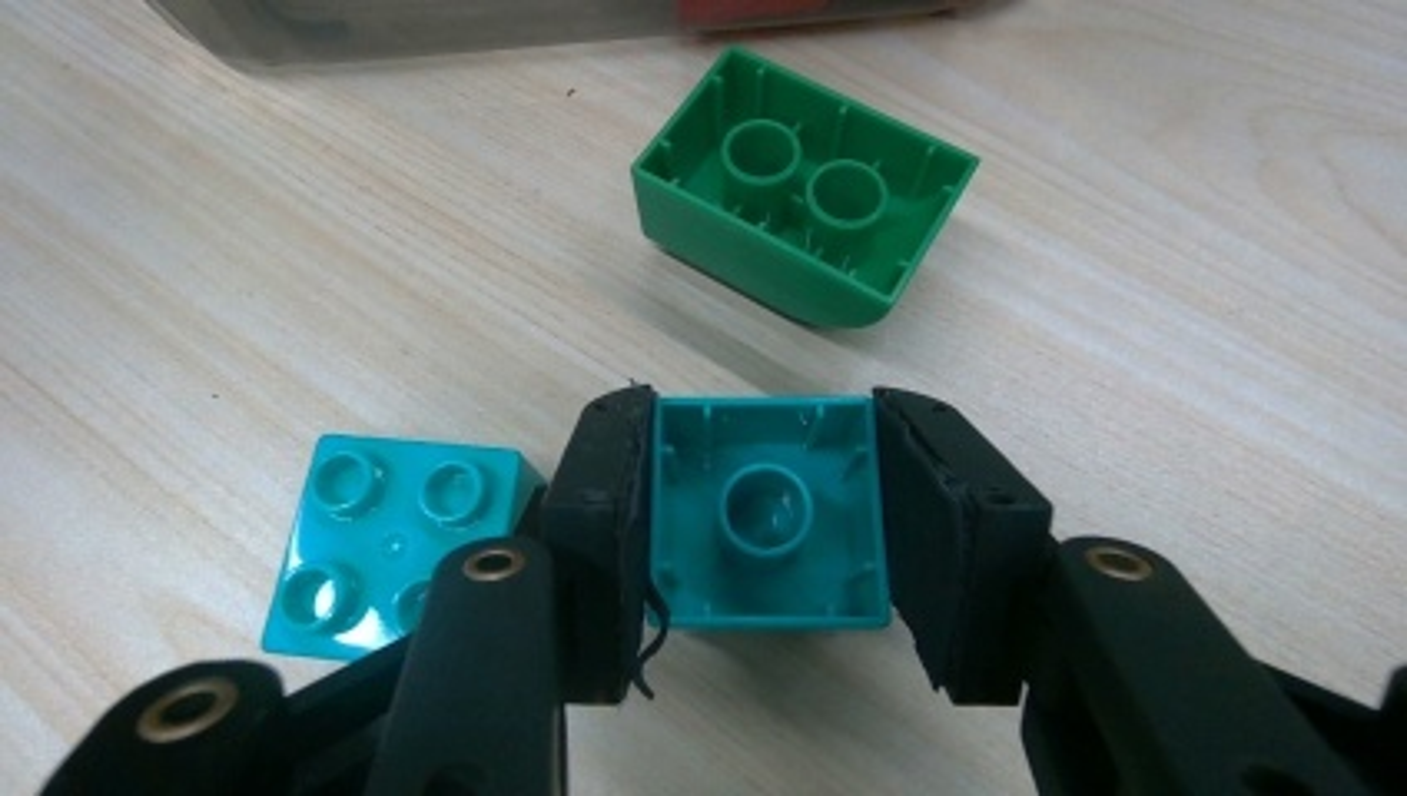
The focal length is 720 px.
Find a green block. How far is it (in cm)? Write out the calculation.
Pixel: (804, 207)
Edge pixels: (667, 122), (921, 259)
Apparent size = √((921 − 667)² + (259 − 122)²) = 289 px
Real size ≈ 4.7 cm
Distance from the camera = focal length × real size / apparent size = 720 × 4.7 / 289 = 11.7 cm
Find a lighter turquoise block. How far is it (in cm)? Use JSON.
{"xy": [389, 542], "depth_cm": 10.2}
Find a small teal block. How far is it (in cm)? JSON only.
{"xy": [764, 512], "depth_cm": 9.3}
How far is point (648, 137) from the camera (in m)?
0.15
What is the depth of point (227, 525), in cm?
12.3
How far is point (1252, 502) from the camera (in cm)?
11.9
